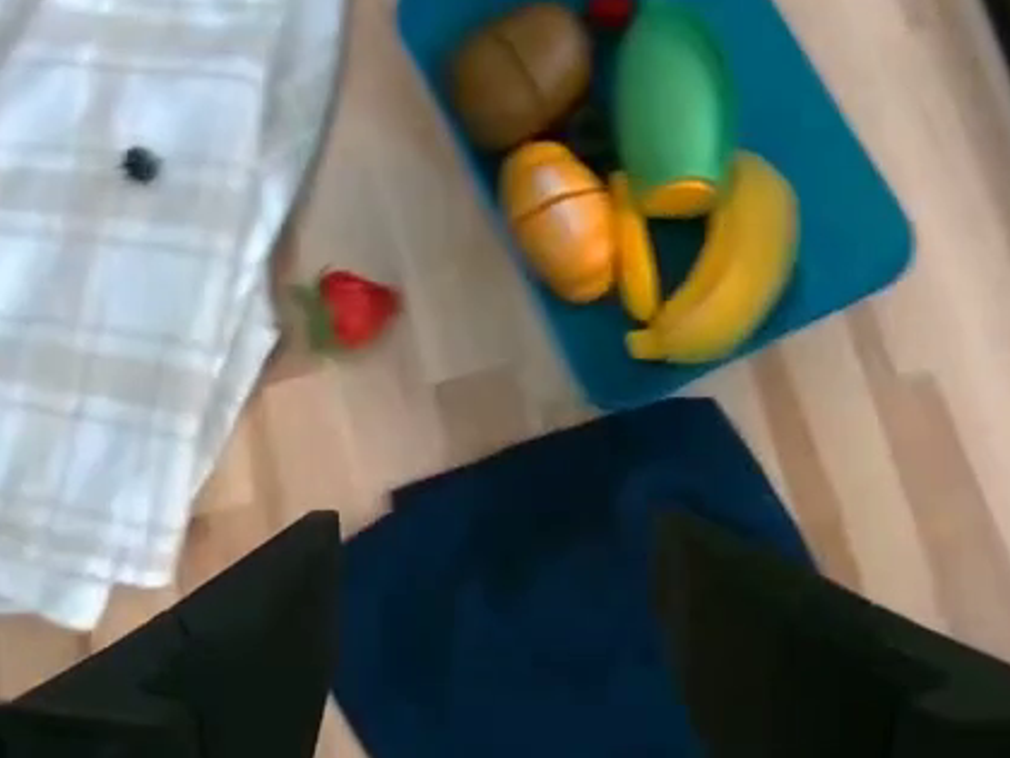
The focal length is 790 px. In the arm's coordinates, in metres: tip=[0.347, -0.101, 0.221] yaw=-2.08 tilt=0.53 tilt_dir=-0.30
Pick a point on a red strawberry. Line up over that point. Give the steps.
Red strawberry: at (349, 301)
Spot straight below the gripper: (523, 538)
Gap right in the image ≈ -0.069 m
Gap up in the image ≈ 0.097 m
Image right, in the arm's axes = (cos(yaw), sin(yaw)) = (cos(-2.08), sin(-2.08)) = (-0.487, -0.873)
Image up, in the arm's axes = (-sin(yaw), cos(yaw)) = (0.873, -0.487)
Move = gap right * image right + gap up * image up = -0.069 * (-0.487, -0.873) + 0.097 * (0.873, -0.487) = (0.118, 0.013) m
Goal = tip + move = (0.347, -0.101) + (0.118, 0.013) = (0.465, -0.088) m
Distance to move = sqrt(0.118^2 + 0.013^2) = 0.119 m
Already lined up (within 0.02 m)? 0.119 >= 0.02, so no
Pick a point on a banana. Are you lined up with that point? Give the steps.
Banana: at (729, 294)
Spot straight below the gripper: (523, 538)
Gap right in the image ≈ 0.083 m
Gap up in the image ≈ 0.093 m
Image right, in the arm's axes = (cos(yaw), sin(yaw)) = (cos(-2.08), sin(-2.08)) = (-0.487, -0.873)
Image up, in the arm's axes = (-sin(yaw), cos(yaw)) = (0.873, -0.487)
Move = gap right * image right + gap up * image up = 0.083 * (-0.487, -0.873) + 0.093 * (0.873, -0.487) = (0.041, -0.118) m
Goal = tip + move = (0.347, -0.101) + (0.041, -0.118) = (0.388, -0.219) m
Distance to move = sqrt(0.041^2 + (-0.118)^2) = 0.125 m
Lined up (within 0.02 m)? 0.125 >= 0.02, so no
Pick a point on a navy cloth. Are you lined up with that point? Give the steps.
Navy cloth: at (503, 674)
Spot straight below the gripper: (523, 538)
Gap right in the image ≈ -0.008 m
Gap up in the image ≈ -0.055 m
Image right, in the arm's axes = (cos(yaw), sin(yaw)) = (cos(-2.08), sin(-2.08)) = (-0.487, -0.873)
Image up, in the arm's axes = (-sin(yaw), cos(yaw)) = (0.873, -0.487)
Move = gap right * image right + gap up * image up = -0.008 * (-0.487, -0.873) + (-0.055) * (0.873, -0.487) = (-0.044, 0.034) m
Goal = tip + move = (0.347, -0.101) + (-0.044, 0.034) = (0.303, -0.067) m
Distance to move = sqrt((-0.044)^2 + 0.034^2) = 0.056 m
Lined up (within 0.02 m)? 0.056 >= 0.02, so no
